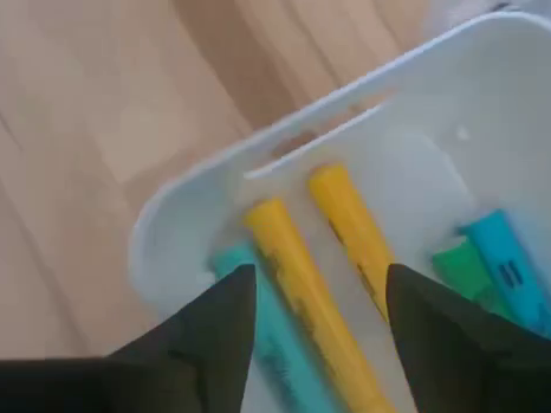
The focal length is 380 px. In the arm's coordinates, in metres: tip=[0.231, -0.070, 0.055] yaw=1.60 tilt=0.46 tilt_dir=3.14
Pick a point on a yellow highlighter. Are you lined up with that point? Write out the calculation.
Yellow highlighter: at (299, 279)
Spot straight below the gripper: (311, 272)
Gap right in the picture ≈ -0.005 m
Gap up in the picture ≈ -0.003 m
Picture right, in the arm's axes = (cos(yaw), sin(yaw)) = (cos(1.60), sin(1.60)) = (-0.029, 1.000)
Picture up, in the arm's axes = (-sin(yaw), cos(yaw)) = (-1.000, -0.029)
Move = gap right · picture right + gap up · picture up = -0.005 · (-0.029, 1.000) + (-0.003) · (-1.000, -0.029) = (0.003, -0.005) m
Goal = tip + move = (0.231, -0.070) + (0.003, -0.005) = (0.234, -0.075) m
Distance to move = √(0.003² + (-0.005)²) = 0.006 m
Lined up (within 0.02 m)? 0.006 < 0.02, so yes
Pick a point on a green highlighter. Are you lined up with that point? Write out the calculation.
Green highlighter: at (458, 260)
Spot straight below the gripper: (311, 272)
Gap right in the picture ≈ 0.062 m
Gap up in the picture ≈ 0.004 m
Picture right, in the arm's axes = (cos(yaw), sin(yaw)) = (cos(1.60), sin(1.60)) = (-0.029, 1.000)
Picture up, in the arm's axes = (-sin(yaw), cos(yaw)) = (-1.000, -0.029)
Move = gap right · picture right + gap up · picture up = 0.062 · (-0.029, 1.000) + 0.004 · (-1.000, -0.029) = (-0.006, 0.062) m
Goal = tip + move = (0.231, -0.070) + (-0.006, 0.062) = (0.225, -0.008) m
Distance to move = √((-0.006)² + 0.062²) = 0.062 m
Lined up (within 0.02 m)? 0.062 ≥ 0.02, so no
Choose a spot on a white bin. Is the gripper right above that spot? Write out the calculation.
White bin: at (471, 130)
Spot straight below the gripper: (311, 272)
Gap right in the picture ≈ 0.067 m
Gap up in the picture ≈ 0.059 m
Picture right, in the arm's axes = (cos(yaw), sin(yaw)) = (cos(1.60), sin(1.60)) = (-0.029, 1.000)
Picture up, in the arm's axes = (-sin(yaw), cos(yaw)) = (-1.000, -0.029)
Move = gap right · picture right + gap up · picture up = 0.067 · (-0.029, 1.000) + 0.059 · (-1.000, -0.029) = (-0.061, 0.065) m
Goal = tip + move = (0.231, -0.070) + (-0.061, 0.065) = (0.170, -0.005) m
Distance to move = √((-0.061)² + 0.065²) = 0.089 m
Lined up (within 0.02 m)? 0.089 ≥ 0.02, so no
